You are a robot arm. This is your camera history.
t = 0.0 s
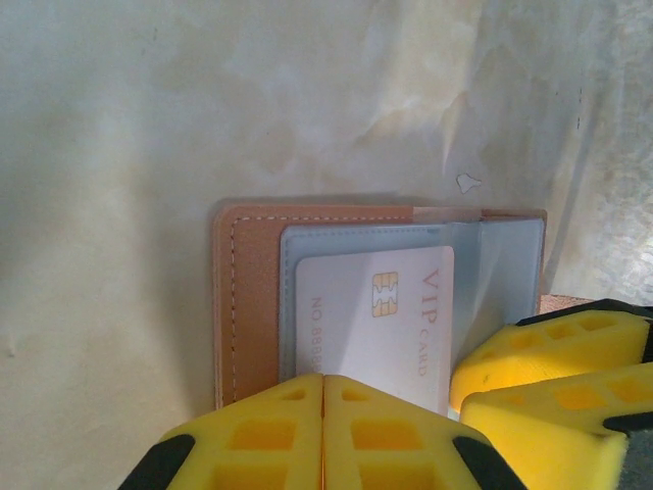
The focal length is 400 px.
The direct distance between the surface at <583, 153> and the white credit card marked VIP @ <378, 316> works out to 18.5 cm.
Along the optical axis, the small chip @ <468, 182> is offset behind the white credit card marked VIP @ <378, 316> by 4.0 cm.
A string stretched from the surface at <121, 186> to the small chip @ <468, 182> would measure 11.5 cm.
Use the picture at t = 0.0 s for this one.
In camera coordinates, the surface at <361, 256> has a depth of 9.9 cm.
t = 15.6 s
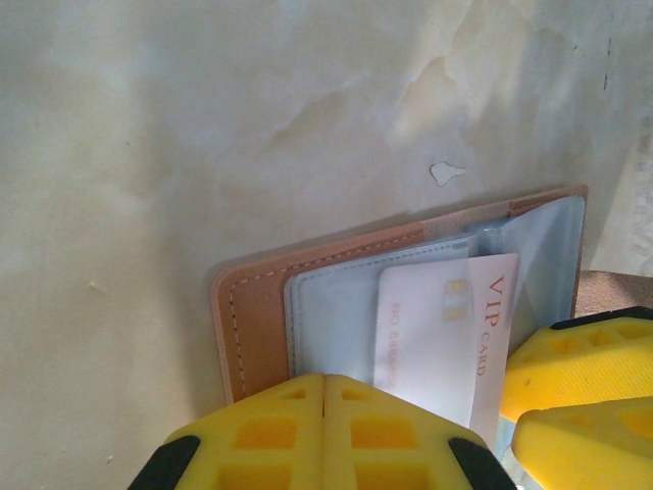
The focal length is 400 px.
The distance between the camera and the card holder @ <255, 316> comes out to 8.2 cm.
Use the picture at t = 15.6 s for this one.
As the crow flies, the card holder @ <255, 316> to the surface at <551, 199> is 12.2 cm.
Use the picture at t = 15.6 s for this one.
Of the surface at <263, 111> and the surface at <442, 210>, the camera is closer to the surface at <263, 111>.
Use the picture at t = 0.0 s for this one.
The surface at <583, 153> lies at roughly 21.7 cm from the camera.
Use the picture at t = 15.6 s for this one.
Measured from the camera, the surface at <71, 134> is 6.1 cm away.
